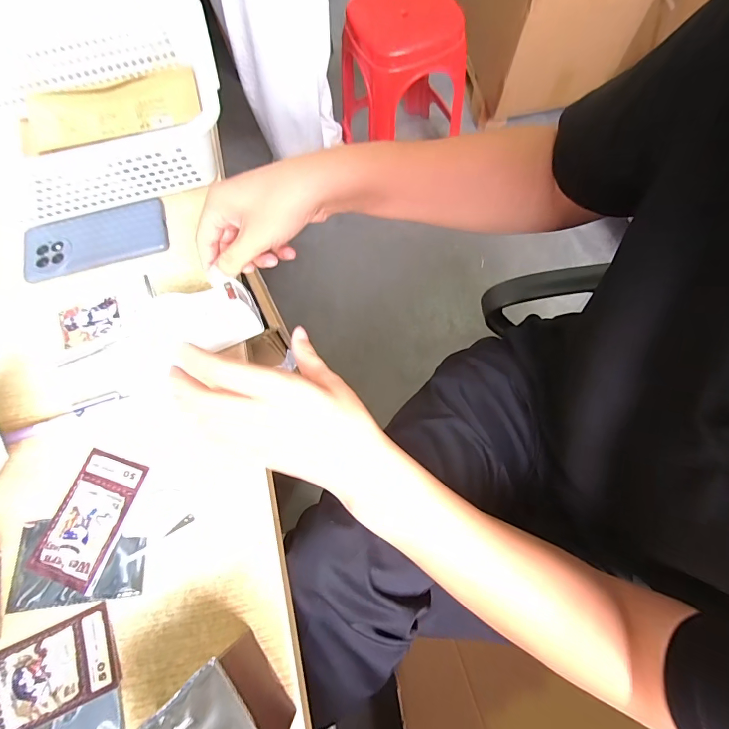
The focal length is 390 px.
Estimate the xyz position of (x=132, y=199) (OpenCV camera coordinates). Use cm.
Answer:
(-27.9, -19.9, 46.5)

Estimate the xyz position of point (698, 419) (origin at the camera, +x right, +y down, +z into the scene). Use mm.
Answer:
(216, 35, 249)

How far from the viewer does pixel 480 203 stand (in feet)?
1.234

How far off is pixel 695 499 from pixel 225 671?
13.25 inches

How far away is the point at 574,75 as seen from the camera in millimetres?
1307

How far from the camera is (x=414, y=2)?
1056 millimetres

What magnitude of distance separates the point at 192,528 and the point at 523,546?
11.32 inches

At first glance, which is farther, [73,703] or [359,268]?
[359,268]

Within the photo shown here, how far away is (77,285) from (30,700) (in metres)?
0.391

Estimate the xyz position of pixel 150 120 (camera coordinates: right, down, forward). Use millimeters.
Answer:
(-283, -323, 511)

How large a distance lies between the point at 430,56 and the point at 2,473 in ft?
4.087

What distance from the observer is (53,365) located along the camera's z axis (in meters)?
0.412

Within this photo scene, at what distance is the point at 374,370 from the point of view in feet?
3.993

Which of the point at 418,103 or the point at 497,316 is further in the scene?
the point at 418,103

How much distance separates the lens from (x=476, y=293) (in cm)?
123.3

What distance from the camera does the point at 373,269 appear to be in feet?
3.994

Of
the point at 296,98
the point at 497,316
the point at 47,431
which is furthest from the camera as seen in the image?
the point at 296,98

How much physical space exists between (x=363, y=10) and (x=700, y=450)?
51.10 inches

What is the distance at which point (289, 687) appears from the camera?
0.311 meters

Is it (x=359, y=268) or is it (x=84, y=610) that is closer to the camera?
(x=84, y=610)

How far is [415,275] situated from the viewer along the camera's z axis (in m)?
1.230

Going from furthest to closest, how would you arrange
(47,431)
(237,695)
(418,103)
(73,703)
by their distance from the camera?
(418,103), (47,431), (73,703), (237,695)

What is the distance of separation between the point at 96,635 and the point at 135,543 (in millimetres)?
75
